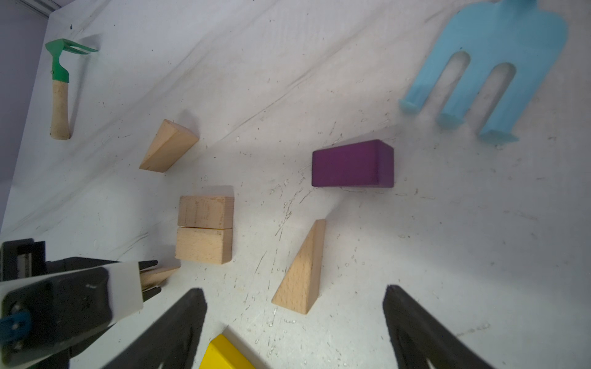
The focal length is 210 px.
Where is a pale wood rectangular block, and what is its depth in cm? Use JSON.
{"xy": [204, 212], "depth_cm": 20.5}
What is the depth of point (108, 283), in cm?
12.8
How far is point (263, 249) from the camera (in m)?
0.191
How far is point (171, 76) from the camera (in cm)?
27.6
